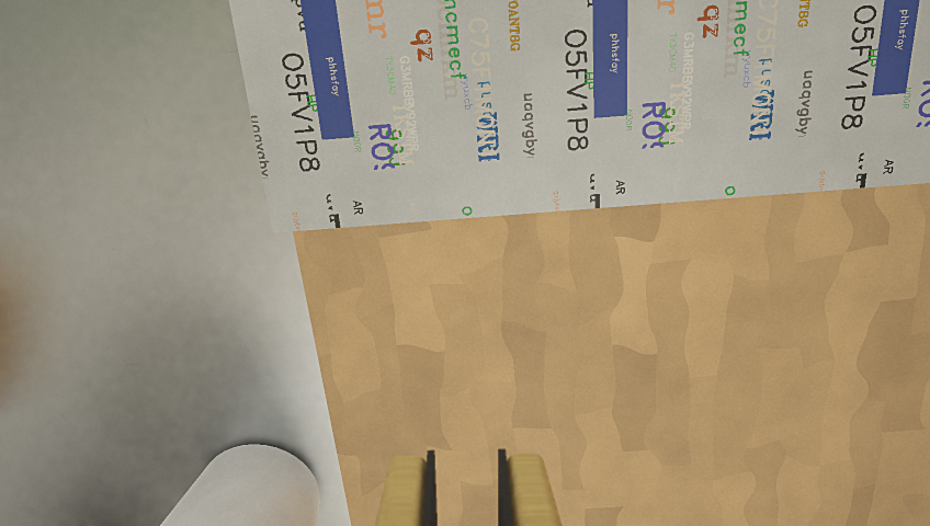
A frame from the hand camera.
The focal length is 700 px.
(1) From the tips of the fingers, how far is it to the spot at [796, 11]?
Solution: 10.6 inches
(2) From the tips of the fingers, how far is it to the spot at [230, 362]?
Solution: 10.9 inches
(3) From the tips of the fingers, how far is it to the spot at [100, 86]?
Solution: 10.9 inches
